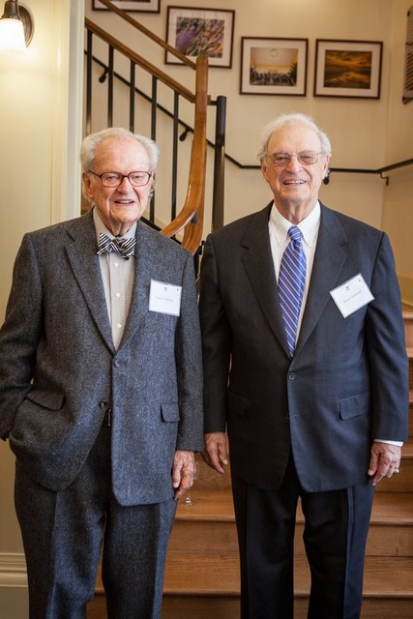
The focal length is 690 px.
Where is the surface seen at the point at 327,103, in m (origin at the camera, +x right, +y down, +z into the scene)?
(0.93, -1.58, 5.29)

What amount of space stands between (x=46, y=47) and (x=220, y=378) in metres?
1.28

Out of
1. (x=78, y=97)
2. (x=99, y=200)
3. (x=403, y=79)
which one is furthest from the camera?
(x=403, y=79)

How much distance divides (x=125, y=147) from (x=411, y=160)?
3.26m

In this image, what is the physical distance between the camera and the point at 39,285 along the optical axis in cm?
171

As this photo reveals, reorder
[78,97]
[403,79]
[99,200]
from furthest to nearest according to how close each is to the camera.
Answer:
[403,79] → [78,97] → [99,200]

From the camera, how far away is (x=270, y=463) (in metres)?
1.87

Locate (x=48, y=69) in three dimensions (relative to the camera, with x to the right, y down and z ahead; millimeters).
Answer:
(-536, -817, 2346)

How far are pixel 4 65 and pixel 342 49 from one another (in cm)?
355

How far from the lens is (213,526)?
2770mm

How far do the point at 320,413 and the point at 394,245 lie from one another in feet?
11.2

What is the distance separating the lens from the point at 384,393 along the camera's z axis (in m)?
1.85

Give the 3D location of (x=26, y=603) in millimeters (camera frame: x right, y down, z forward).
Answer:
(-670, 1094, 2572)

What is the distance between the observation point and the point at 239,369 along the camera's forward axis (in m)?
1.91

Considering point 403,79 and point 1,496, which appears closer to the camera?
point 1,496

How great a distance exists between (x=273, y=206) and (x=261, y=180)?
350 cm

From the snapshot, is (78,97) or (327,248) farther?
(78,97)

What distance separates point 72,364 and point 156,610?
0.69 m

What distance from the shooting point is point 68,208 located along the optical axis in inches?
95.3

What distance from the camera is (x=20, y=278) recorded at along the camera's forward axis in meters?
1.73

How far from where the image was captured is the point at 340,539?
191cm

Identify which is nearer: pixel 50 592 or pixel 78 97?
pixel 50 592

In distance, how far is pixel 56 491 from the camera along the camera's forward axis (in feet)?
5.51
